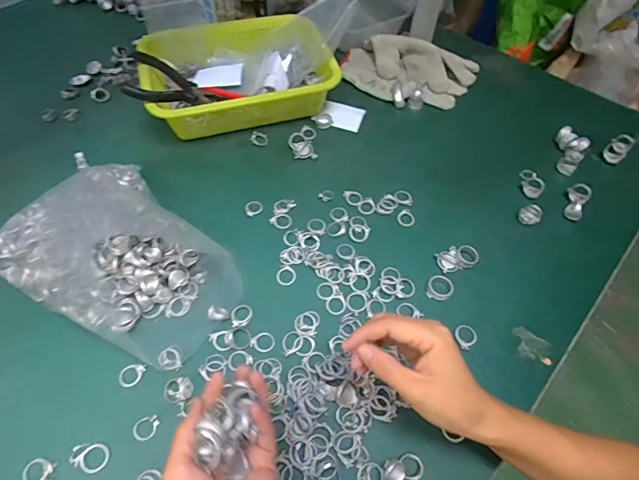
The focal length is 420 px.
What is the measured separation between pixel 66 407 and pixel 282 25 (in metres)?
0.58

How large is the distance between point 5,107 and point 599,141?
87.0cm

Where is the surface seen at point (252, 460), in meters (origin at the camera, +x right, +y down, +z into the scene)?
(-0.051, 0.166, 0.314)

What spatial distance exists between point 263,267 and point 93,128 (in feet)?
1.16

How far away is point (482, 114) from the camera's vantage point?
0.66 m

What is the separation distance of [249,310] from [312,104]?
1.080ft

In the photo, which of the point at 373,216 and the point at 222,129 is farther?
the point at 222,129

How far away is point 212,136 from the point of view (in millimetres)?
606

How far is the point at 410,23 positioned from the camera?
746 millimetres

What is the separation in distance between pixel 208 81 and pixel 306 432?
1.698 feet

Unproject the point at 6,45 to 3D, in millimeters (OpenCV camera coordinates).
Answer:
(-536, -334, 715)

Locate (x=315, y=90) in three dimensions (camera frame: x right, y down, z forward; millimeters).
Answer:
(-5, -214, 596)

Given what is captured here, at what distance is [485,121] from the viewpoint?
64.9cm

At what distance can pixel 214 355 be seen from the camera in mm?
427

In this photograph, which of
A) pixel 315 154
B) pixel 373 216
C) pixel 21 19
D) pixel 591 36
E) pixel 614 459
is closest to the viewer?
pixel 614 459

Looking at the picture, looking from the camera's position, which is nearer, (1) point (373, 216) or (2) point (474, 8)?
(1) point (373, 216)

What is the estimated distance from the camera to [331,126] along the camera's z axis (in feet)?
2.08

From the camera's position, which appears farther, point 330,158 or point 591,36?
point 591,36

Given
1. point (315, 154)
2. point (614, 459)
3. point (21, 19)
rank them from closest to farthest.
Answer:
point (614, 459)
point (315, 154)
point (21, 19)

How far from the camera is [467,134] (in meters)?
0.64

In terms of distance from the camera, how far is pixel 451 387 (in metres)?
0.30

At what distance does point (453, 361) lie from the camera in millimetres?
305

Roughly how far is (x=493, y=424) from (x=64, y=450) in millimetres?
371
